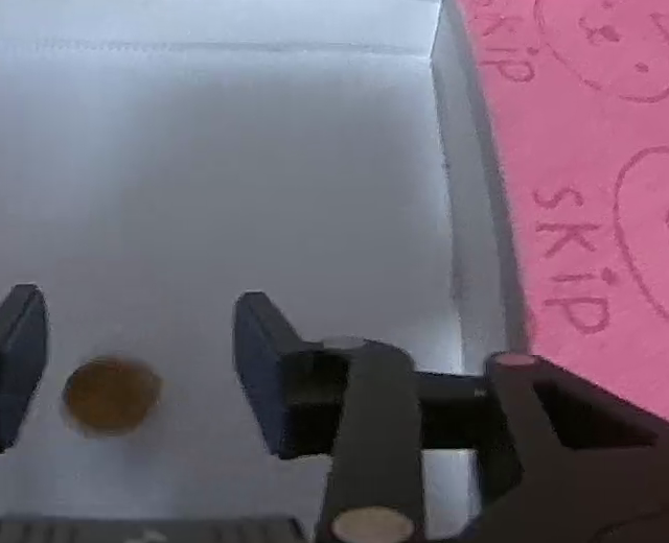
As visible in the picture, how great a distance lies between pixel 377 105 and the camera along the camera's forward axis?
25.6 centimetres

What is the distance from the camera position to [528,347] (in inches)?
6.62

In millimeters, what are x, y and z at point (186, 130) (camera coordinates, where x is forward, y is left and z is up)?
(244, 47, 45)

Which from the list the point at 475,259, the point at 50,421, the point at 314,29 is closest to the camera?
the point at 50,421

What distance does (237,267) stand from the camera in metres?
0.216

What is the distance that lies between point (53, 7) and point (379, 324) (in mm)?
162

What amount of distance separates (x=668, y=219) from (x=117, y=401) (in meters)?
0.180

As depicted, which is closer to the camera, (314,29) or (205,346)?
(205,346)

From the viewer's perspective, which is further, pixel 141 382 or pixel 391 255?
pixel 391 255

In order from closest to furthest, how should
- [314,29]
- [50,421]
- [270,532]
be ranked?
[270,532] < [50,421] < [314,29]

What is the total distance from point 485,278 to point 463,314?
15 mm

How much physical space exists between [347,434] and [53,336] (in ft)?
0.459

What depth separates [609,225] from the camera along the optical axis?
0.241m

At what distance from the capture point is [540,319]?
8.63 inches

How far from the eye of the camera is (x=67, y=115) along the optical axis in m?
0.243

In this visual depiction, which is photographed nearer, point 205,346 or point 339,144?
point 205,346

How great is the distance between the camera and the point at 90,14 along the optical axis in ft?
0.844

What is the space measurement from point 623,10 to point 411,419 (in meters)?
0.286

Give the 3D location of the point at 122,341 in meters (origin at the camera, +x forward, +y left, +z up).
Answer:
(0.199, 0.055, -0.019)

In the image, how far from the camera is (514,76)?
28.0 cm

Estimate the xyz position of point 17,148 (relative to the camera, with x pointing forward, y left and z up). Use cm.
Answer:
(23.4, 10.2, 3.8)

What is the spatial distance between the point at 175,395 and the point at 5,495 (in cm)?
4.9

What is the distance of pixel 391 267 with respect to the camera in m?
0.220
